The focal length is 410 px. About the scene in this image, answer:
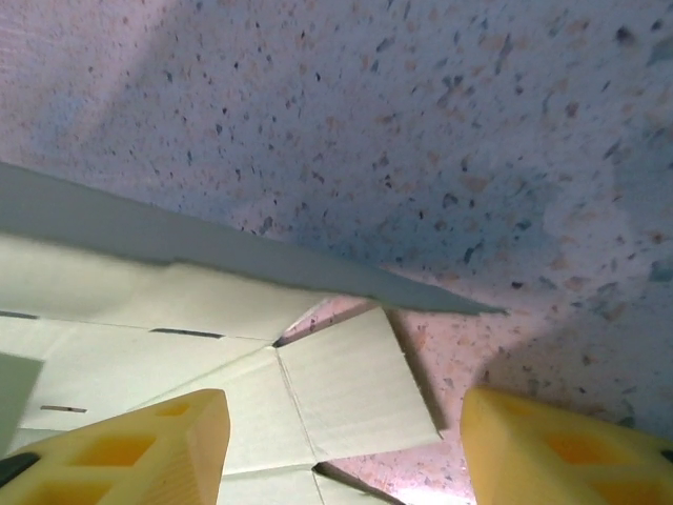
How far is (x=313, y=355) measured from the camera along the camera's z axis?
0.397ft

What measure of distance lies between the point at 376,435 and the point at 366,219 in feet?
0.190

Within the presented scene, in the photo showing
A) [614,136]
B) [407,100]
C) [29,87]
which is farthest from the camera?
[29,87]

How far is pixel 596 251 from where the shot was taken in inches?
2.90

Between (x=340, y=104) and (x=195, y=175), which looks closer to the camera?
(x=340, y=104)

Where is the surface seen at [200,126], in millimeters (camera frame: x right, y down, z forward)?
(-48, -46, 144)

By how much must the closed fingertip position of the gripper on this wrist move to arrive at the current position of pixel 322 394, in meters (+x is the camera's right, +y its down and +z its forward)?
(-0.006, 0.006, 0.028)

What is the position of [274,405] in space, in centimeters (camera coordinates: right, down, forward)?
(-2.1, 4.9, 13.4)

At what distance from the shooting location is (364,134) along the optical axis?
0.334 ft

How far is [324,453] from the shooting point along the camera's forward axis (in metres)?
0.124

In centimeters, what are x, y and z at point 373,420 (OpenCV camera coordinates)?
(1.0, 4.4, 11.1)

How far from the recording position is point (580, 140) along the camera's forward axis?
0.239 ft

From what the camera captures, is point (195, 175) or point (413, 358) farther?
point (195, 175)

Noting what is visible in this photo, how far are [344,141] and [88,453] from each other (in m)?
0.085

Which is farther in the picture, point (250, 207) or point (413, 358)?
point (250, 207)

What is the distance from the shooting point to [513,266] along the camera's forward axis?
0.273 feet

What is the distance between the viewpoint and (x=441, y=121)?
0.089 meters

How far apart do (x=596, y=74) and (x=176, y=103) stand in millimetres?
135

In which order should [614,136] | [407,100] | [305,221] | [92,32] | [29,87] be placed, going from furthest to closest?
[29,87] > [92,32] > [305,221] > [407,100] > [614,136]

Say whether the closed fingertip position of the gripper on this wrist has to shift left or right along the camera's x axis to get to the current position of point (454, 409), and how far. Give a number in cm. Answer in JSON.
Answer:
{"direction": "right", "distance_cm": 2.6}

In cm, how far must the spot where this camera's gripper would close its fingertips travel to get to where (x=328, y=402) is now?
2.8

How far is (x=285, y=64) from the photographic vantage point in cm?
11.5

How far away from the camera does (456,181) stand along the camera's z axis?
88 mm

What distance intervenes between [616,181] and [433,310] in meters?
0.044

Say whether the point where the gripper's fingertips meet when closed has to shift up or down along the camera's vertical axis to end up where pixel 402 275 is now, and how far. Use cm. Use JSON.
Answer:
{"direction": "up", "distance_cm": 3.0}

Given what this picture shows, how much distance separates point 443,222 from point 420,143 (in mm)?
19

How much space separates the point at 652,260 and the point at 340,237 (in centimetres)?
6.8
